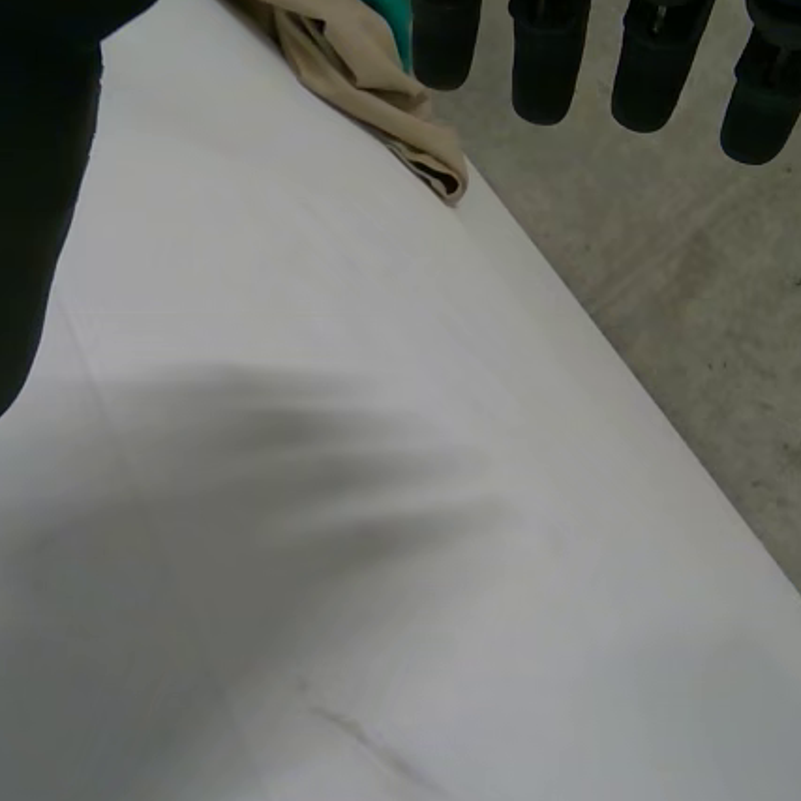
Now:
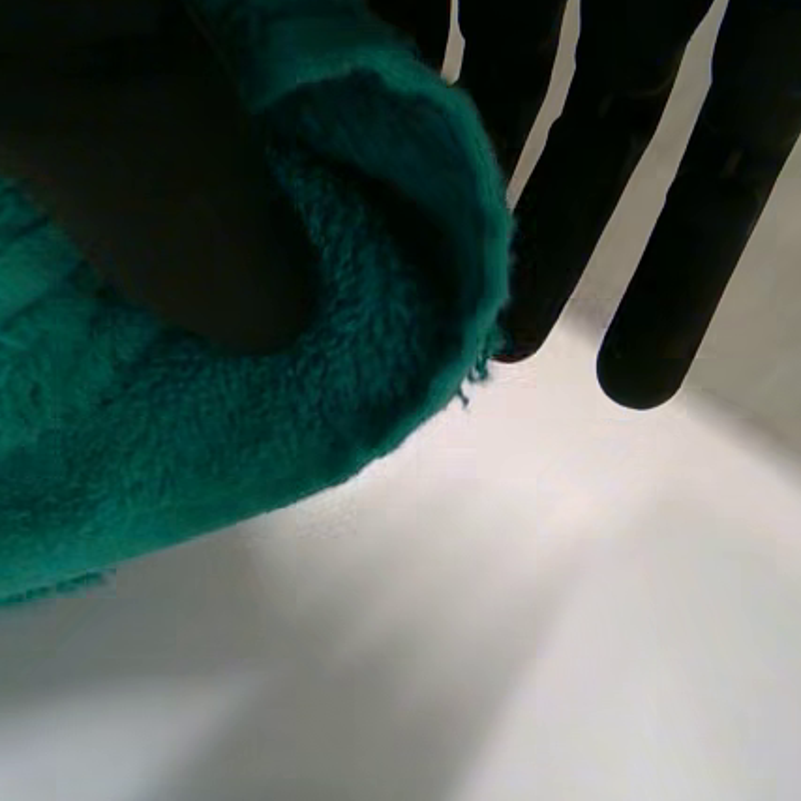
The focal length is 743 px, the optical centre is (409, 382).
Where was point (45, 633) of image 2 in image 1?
[211, 488]
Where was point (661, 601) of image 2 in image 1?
[729, 726]
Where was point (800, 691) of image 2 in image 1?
out of view
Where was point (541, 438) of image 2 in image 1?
[645, 523]
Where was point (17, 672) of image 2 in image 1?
[182, 511]
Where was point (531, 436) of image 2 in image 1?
[637, 518]
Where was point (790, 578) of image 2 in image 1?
out of view
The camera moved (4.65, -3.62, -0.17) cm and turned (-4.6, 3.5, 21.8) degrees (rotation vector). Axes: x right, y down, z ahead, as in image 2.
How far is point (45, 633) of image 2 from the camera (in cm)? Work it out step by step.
Match in image 1: (211, 488)
Lens distortion: small
Without the rotation = (211, 488) rotated by (4.6, -3.5, -21.8) degrees = (208, 505)
Shift in x = 208 − 45 = 163 px
Pixels from centre = 208 − 409 = -201 px
Depth = (focal length × move right − pixels from centre × move ahead) ÷ shift = (743 × 4.65 − (-201) × (-0.17)) ÷ 163 = (3454.95 − 34.17) ÷ 163 = 3420.78 ÷ 163 = 21.0 cm
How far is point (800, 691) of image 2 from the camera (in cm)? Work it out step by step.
Match in image 1: out of view, so can't triangulate
Depth ≈ 34.2 cm
